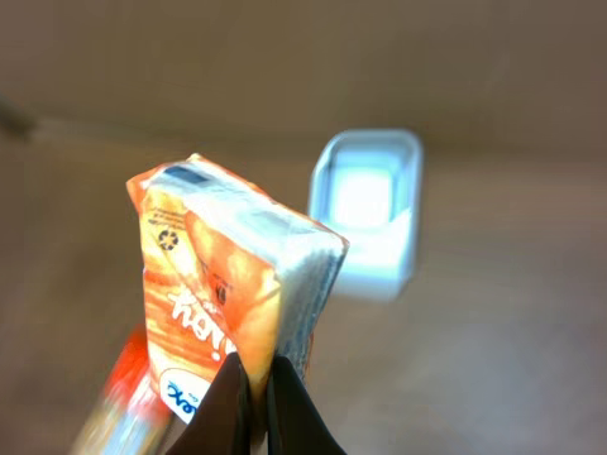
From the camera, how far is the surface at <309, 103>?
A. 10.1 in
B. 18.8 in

B

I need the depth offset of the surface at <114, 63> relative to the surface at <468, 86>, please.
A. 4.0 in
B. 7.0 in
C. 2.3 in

A

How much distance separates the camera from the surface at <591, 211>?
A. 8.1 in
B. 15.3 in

B

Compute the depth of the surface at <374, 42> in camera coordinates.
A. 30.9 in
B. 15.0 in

B

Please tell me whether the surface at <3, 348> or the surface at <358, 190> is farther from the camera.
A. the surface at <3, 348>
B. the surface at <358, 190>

A

